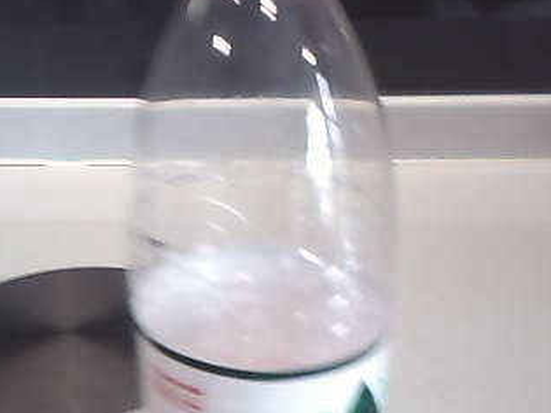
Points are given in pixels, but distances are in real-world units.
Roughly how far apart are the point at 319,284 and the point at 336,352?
1.7 cm

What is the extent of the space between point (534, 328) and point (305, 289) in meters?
0.328

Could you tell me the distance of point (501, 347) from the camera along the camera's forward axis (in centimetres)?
43.9

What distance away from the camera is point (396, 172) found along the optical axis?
2.308ft

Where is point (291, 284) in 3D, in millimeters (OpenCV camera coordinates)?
(3, 16, 165)

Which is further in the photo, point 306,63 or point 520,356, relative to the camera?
point 520,356

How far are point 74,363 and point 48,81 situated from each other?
356mm

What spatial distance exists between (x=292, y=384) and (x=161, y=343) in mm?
31

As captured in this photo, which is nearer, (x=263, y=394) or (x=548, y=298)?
(x=263, y=394)

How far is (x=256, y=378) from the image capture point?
0.557 ft

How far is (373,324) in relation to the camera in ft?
0.593

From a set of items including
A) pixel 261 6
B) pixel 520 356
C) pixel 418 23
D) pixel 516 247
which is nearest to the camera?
pixel 261 6

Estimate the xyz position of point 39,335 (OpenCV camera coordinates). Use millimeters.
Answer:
(-133, 72, 434)

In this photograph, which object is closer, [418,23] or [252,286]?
[252,286]

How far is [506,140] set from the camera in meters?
0.710

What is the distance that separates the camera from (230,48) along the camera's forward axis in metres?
0.158

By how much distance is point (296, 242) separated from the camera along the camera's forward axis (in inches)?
6.45

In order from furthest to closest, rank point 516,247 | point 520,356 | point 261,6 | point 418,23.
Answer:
point 418,23
point 516,247
point 520,356
point 261,6

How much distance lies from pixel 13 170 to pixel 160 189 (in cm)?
58.0

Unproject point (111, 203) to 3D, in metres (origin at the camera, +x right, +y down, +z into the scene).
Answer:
(-0.131, -0.003, 0.630)

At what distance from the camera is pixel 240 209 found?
0.522 feet

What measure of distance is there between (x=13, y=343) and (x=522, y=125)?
47.1cm

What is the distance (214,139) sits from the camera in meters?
0.158
